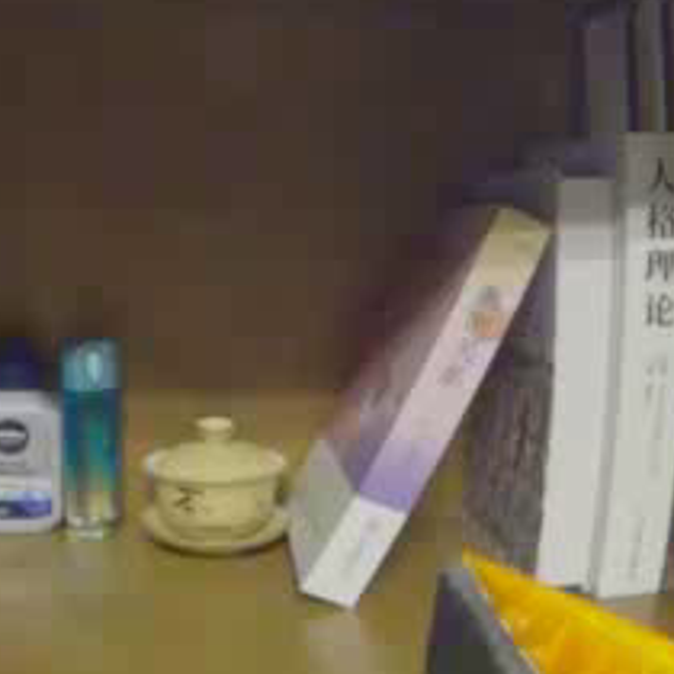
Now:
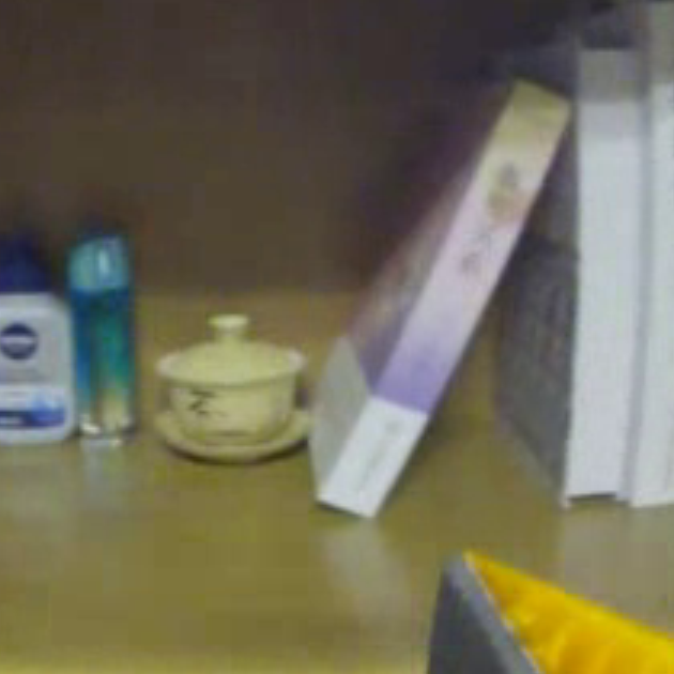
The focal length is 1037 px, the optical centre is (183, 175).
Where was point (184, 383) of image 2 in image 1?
[170, 480]
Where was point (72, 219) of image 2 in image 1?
[66, 323]
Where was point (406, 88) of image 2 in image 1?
[389, 203]
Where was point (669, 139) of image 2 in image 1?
[640, 261]
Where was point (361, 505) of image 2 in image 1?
[341, 595]
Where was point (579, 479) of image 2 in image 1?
[548, 573]
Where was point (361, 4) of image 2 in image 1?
[349, 122]
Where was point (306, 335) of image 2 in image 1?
[287, 438]
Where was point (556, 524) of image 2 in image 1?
hidden
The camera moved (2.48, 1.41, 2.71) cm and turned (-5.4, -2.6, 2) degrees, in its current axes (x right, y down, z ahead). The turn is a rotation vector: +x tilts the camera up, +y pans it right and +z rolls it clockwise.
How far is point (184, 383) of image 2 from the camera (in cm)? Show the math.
Match in image 1: (170, 480)
Lens distortion: too large to triangulate
Estimated depth: about 54.2 cm
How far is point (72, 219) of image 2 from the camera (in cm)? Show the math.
Match in image 1: (66, 323)
Lens distortion: too large to triangulate
Estimated depth: about 61.3 cm
